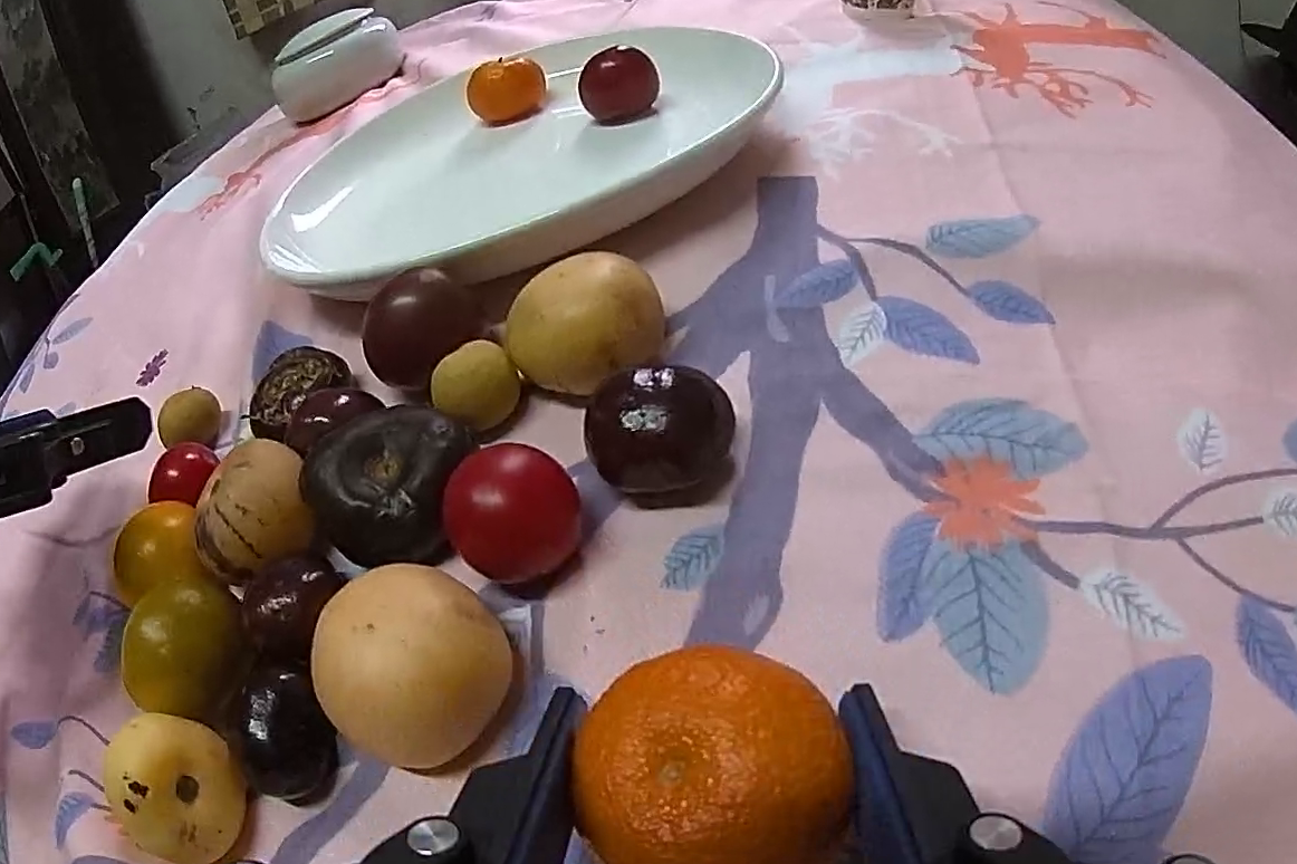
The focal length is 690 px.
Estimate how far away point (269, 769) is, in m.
0.12
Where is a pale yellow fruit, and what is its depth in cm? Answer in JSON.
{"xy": [413, 666], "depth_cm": 11.9}
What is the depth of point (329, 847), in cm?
12.2
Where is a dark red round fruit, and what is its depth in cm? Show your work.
Pixel: (512, 515)
Opposite edges: (511, 443), (511, 583)
Size in pixels = 583 - 443 = 140 px
True size ~ 3.1 cm
Depth = focal length * true size / size in pixels = 690 * 3.1 / 140 = 15.3 cm
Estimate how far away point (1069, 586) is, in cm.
13.1
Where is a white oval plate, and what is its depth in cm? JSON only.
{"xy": [425, 188], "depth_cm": 29.3}
